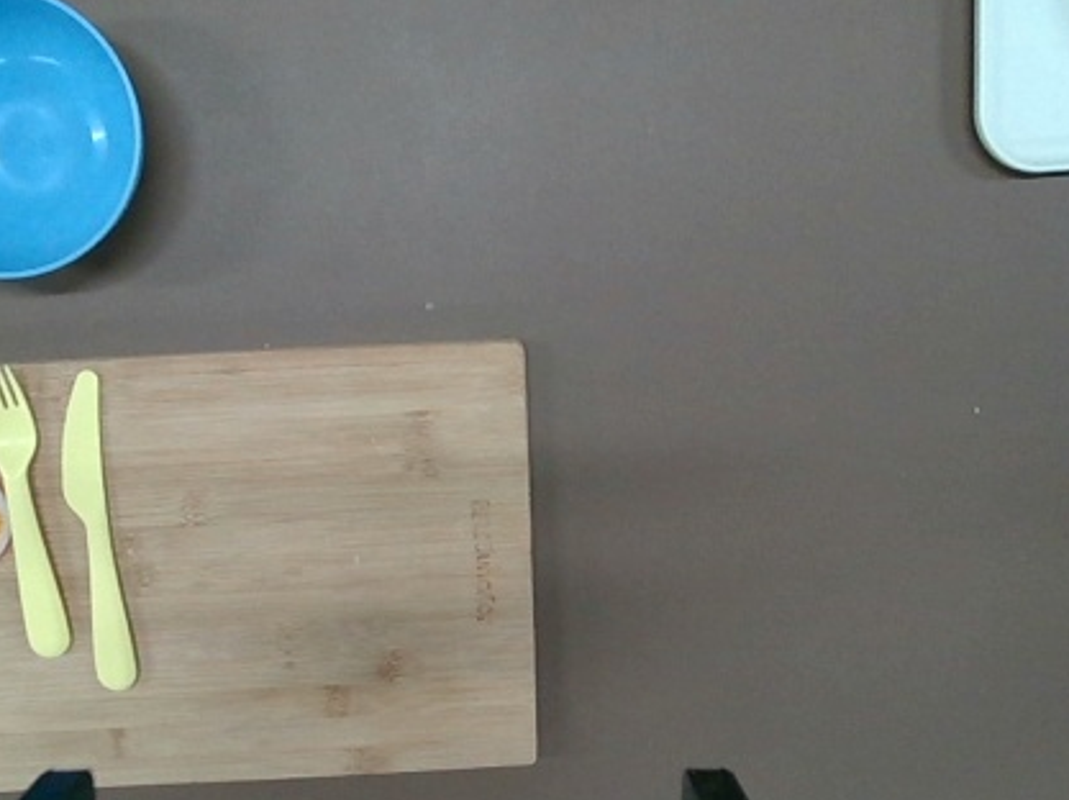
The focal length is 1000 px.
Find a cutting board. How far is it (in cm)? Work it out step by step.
Position in the image: (324, 506)
Edge pixels: (220, 356), (240, 778)
Apparent size = √((240 - 220)² + (778 - 356)²) = 422 px
Real size ≈ 23.5 cm
Distance from the camera = focal length · real size / apparent size = 1000 · 23.5 / 422 = 55.7 cm
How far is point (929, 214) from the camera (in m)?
0.533
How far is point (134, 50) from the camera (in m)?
0.508
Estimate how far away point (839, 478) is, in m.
0.552
